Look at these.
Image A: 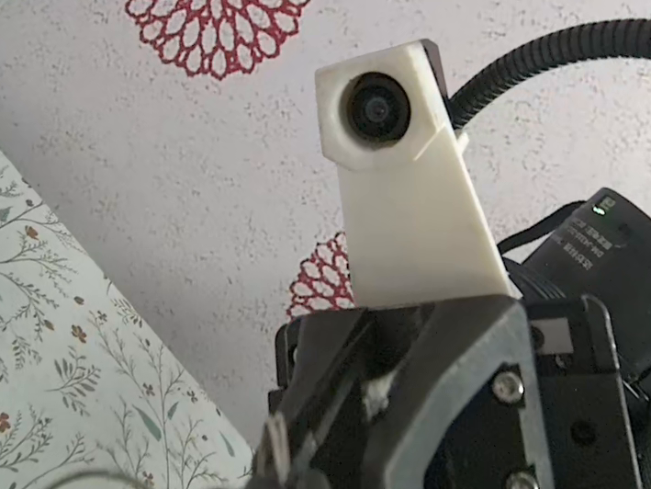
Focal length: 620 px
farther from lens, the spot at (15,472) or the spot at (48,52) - The spot at (48,52)
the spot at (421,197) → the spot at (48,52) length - 0.593 m
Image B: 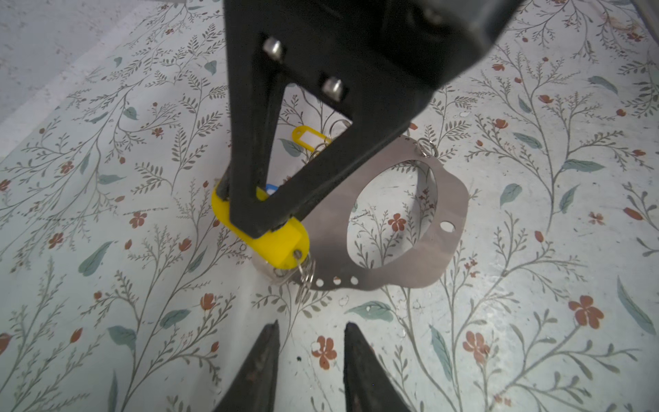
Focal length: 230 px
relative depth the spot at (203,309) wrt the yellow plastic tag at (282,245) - 0.078 m
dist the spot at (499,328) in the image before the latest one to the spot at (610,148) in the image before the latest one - 0.548 m
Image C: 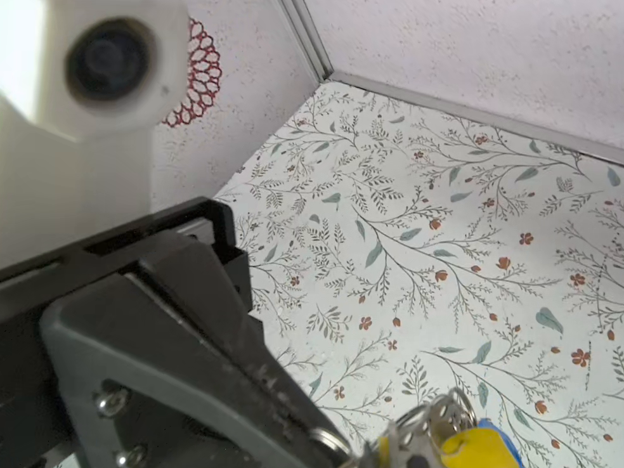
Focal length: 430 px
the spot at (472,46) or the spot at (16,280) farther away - The spot at (472,46)
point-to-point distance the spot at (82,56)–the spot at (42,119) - 0.015 m
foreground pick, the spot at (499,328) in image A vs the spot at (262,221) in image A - The spot at (499,328) in image A
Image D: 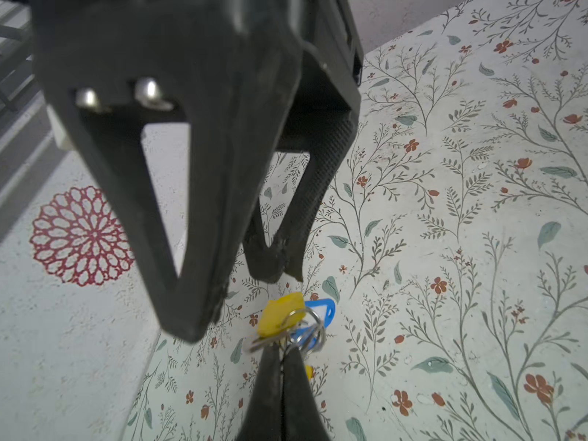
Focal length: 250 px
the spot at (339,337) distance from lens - 0.279 m
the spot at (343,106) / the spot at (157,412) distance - 0.483 m
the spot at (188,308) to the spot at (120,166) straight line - 0.040 m
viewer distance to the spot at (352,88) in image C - 0.784 m
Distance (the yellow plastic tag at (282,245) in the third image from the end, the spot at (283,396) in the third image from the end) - 0.049 m
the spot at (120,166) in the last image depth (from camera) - 0.064 m
